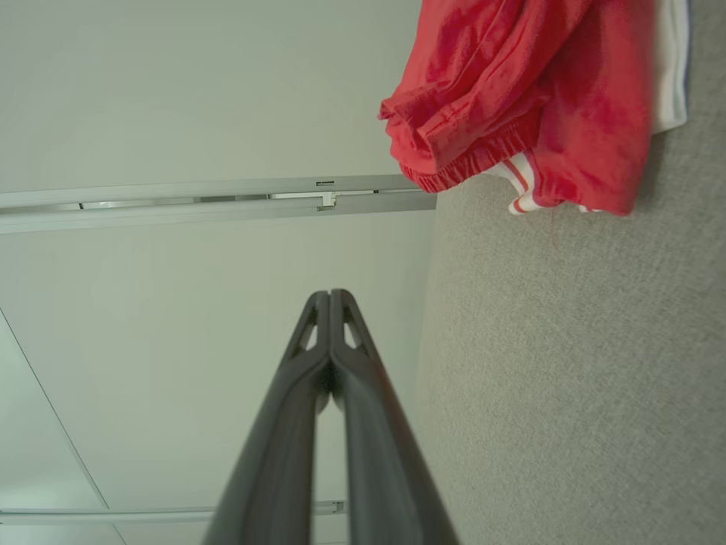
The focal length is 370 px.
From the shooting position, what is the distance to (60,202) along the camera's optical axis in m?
0.487

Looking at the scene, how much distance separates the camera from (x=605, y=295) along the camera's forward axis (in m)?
0.168

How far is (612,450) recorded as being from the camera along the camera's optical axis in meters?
0.169

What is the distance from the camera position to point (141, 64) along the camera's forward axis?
446 mm

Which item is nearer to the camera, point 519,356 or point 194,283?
point 519,356

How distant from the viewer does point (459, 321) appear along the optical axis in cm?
31.8

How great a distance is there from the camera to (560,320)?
0.641 feet

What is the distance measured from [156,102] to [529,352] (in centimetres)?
52.3

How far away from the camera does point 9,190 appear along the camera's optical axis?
47.1 cm

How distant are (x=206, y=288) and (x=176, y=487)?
18.88 inches

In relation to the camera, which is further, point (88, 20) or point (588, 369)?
point (88, 20)

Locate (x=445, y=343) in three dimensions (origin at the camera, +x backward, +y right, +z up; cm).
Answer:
(-35.7, 7.5, -6.5)

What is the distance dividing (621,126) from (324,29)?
0.450m

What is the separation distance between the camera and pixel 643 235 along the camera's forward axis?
0.150m

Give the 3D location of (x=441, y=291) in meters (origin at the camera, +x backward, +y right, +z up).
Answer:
(-0.364, 0.073, -0.017)

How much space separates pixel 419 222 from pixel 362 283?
13.3 centimetres

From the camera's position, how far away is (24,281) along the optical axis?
0.521 metres

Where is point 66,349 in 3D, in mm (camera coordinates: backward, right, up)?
(-573, -505, -132)

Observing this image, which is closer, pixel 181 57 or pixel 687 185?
pixel 687 185

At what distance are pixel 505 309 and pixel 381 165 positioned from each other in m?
0.363

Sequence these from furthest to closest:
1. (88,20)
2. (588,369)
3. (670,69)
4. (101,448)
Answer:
(101,448), (88,20), (588,369), (670,69)

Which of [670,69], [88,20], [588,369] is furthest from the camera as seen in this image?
[88,20]

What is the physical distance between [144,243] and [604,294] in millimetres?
568
